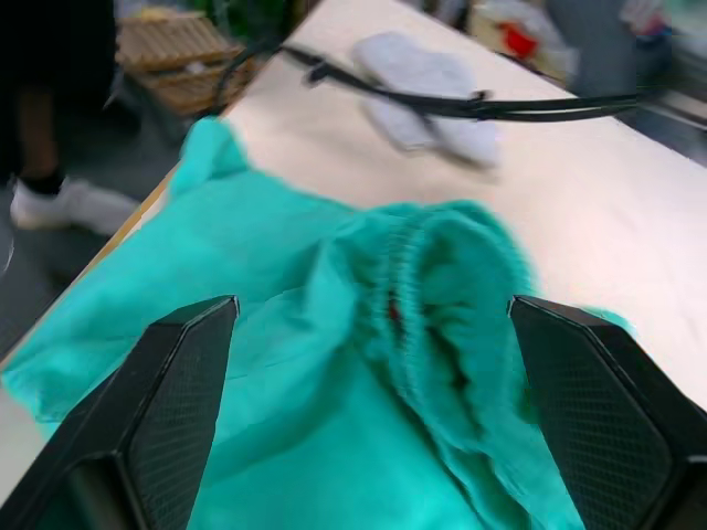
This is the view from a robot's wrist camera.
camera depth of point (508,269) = 0.143 m
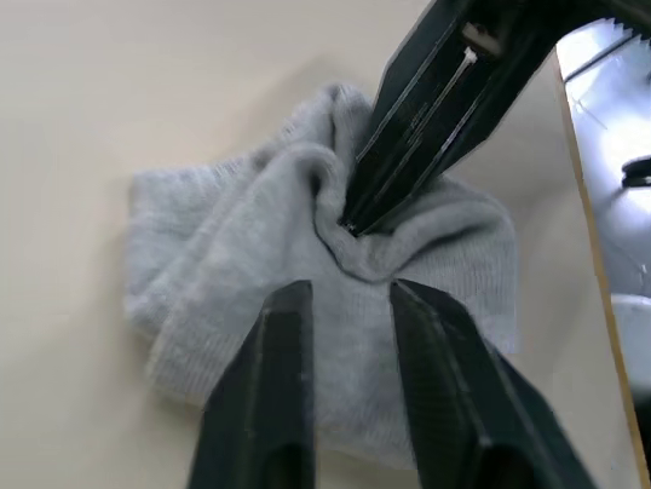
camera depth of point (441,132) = 0.120 m
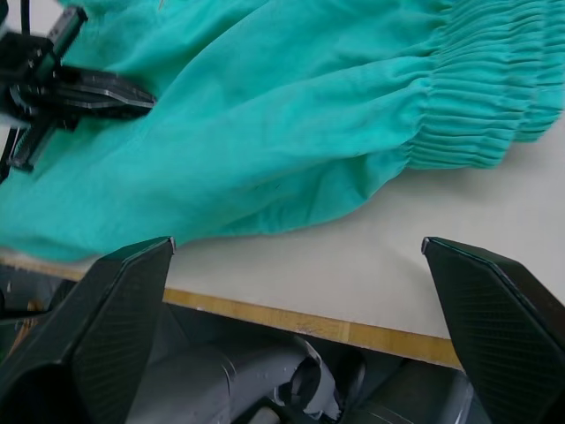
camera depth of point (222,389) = 0.339 m
